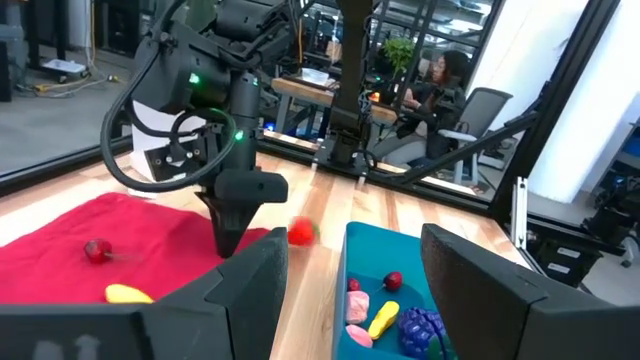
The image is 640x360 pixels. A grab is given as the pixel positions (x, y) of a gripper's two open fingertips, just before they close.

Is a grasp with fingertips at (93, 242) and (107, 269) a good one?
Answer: Yes

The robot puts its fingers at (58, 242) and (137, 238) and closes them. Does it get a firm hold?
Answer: No

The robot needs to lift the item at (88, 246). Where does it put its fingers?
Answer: [[76, 263], [119, 244]]

